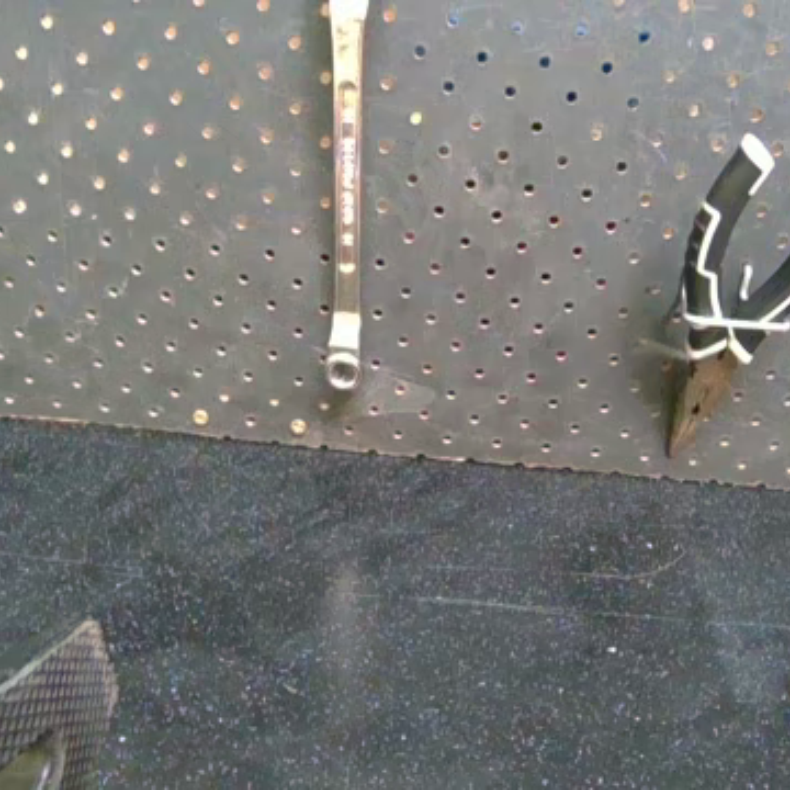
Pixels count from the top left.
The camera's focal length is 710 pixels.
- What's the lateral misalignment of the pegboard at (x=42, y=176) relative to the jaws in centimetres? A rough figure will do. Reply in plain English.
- Roughly 20 cm to the left.
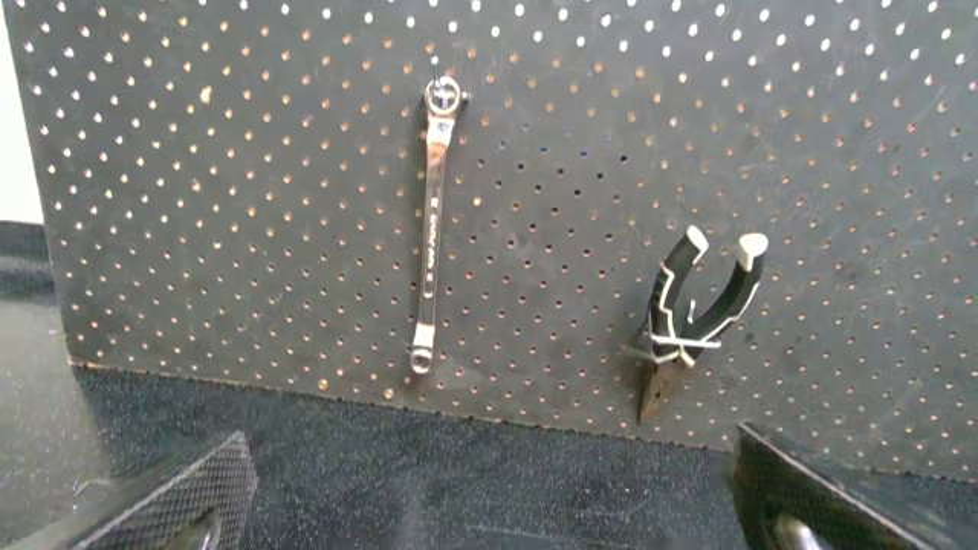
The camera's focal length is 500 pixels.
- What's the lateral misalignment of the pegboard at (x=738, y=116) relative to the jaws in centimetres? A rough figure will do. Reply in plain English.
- Roughly 14 cm to the right.
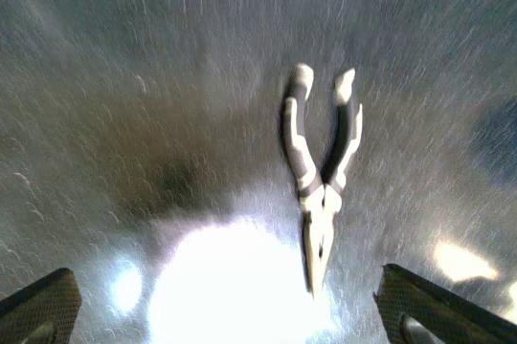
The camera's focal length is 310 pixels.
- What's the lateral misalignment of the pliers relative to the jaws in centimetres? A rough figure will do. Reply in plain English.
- Roughly 7 cm to the right.
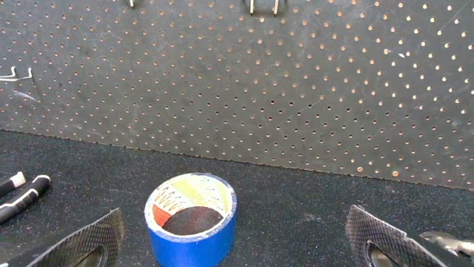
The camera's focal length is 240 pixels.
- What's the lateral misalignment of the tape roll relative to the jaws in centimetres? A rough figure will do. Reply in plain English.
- Roughly 6 cm to the left.
